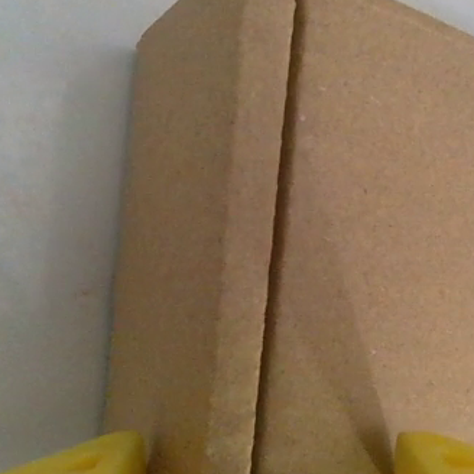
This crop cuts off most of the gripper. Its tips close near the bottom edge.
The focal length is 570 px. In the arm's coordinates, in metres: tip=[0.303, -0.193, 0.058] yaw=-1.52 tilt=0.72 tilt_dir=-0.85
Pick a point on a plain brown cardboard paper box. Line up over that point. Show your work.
Plain brown cardboard paper box: pixel (392, 231)
Going straight down, the gripper lands at: (271, 460)
Error right in the image ≈ 0.017 m
Error up in the image ≈ 0.037 m
Image right, in the arm's axes = (cos(yaw), sin(yaw)) = (cos(-1.52), sin(-1.52)) = (0.051, -0.999)
Image up, in the arm's axes = (-sin(yaw), cos(yaw)) = (0.999, 0.051)
Move = error right × image right + error up × image up = 0.017 × (0.051, -0.999) + 0.037 × (0.999, 0.051) = (0.038, -0.015) m
Target = tip + move = (0.303, -0.193) + (0.038, -0.015) = (0.341, -0.208) m
Distance to move = √(0.038² + (-0.015)²) = 0.041 m
Lined up before moving (within 0.02 m)? 0.041 ≥ 0.02, so no
